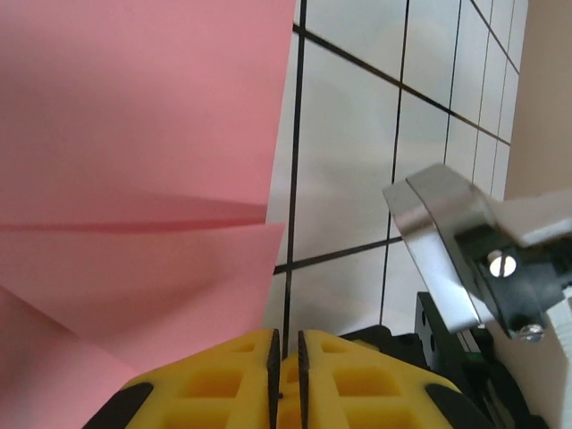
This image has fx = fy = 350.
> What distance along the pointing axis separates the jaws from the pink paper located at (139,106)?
3.3 cm
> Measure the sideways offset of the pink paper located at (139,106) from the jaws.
4.2 cm to the left
